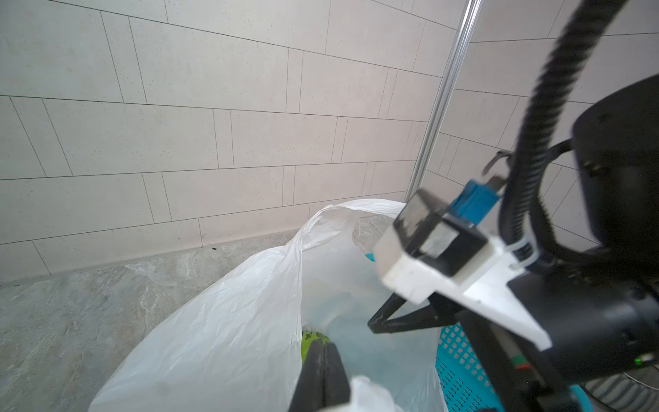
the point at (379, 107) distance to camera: 72 centimeters.
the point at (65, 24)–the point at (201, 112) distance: 22 centimeters.
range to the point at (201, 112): 51 centimeters.
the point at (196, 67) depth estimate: 47 centimeters.
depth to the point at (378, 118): 74 centimeters.
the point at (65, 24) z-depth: 37 centimeters.
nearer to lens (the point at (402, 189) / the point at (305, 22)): The point at (305, 22).
